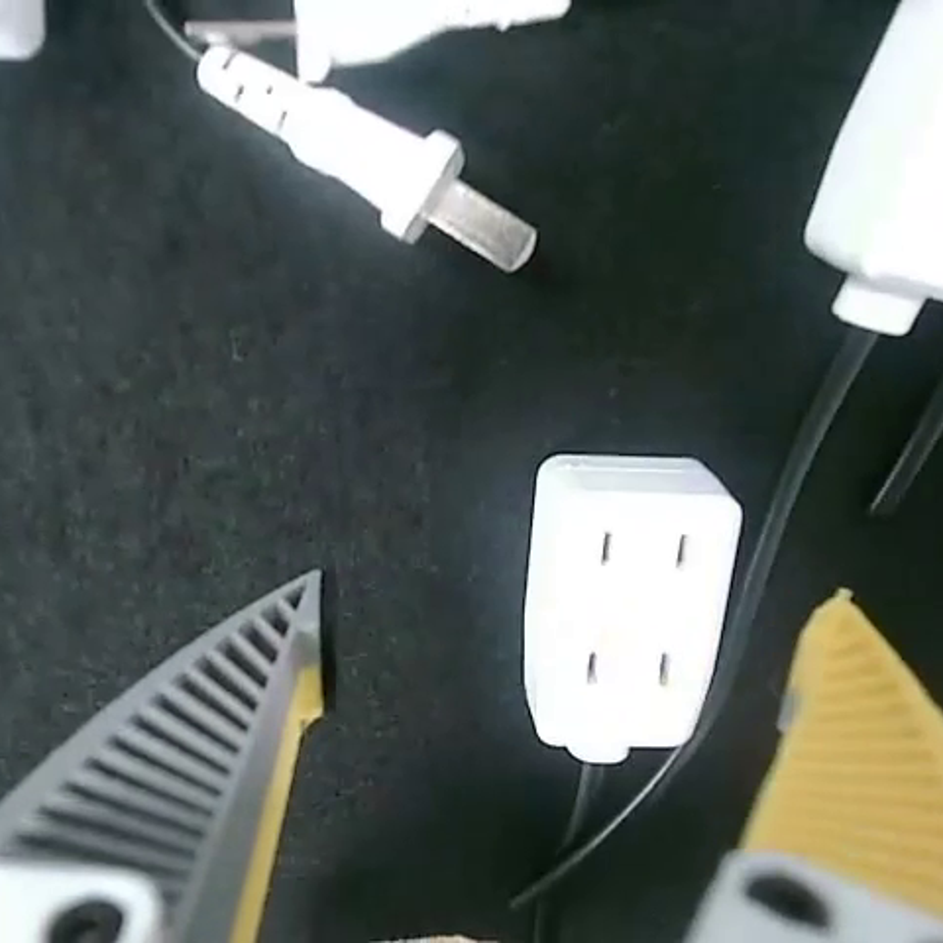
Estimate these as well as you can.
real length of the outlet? 5.4 cm
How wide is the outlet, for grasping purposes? 3.2 cm
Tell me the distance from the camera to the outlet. 14.3 cm
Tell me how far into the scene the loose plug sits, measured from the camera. 12.1 cm
